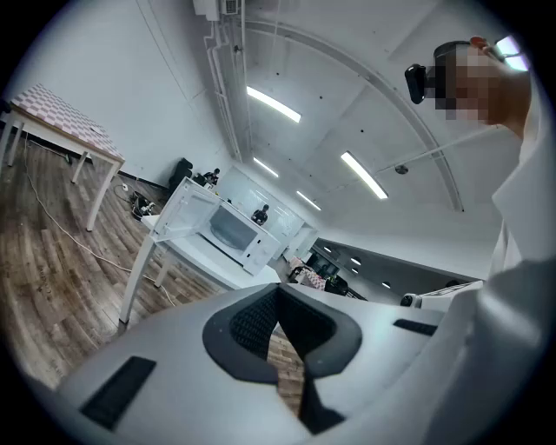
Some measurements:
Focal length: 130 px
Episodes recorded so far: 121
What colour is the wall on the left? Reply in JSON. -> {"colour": "white"}
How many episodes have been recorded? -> 121 episodes have been recorded so far.
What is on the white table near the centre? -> a microwave
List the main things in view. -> microwave, tables, checked tablecloth, ceiling lights, people, gripper
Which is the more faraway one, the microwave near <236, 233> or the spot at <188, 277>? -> The spot at <188, 277>.
